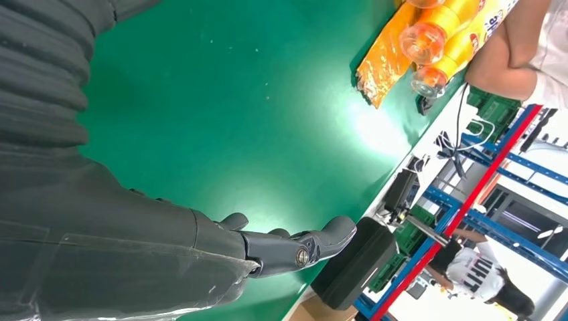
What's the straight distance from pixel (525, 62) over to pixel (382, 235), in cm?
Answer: The distance separating pixel (525, 62) and pixel (382, 235) is roughly 55.6 cm.
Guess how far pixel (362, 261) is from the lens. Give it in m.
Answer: From where the picture was taken, pixel (362, 261) is about 0.773 m away.
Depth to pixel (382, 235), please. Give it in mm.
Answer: The distance between the lens and pixel (382, 235) is 792 mm.
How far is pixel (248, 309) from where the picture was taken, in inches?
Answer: Measured from the camera, pixel (248, 309) is 23.8 in away.
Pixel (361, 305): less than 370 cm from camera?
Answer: yep
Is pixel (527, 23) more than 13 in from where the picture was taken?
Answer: yep
